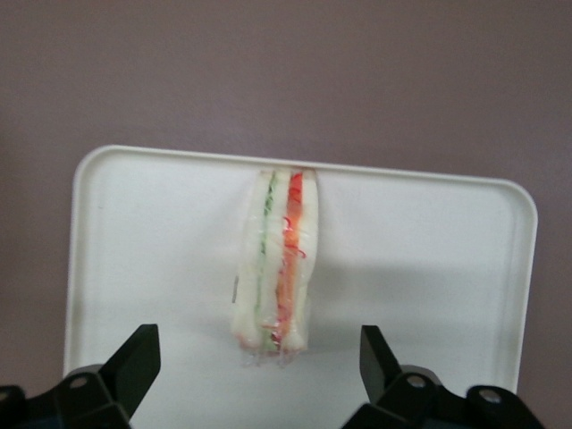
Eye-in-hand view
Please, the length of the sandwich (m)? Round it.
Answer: 0.14 m
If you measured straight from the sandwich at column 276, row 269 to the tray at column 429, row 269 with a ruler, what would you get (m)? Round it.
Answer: 0.14 m
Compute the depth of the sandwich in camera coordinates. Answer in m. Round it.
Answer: 0.23 m
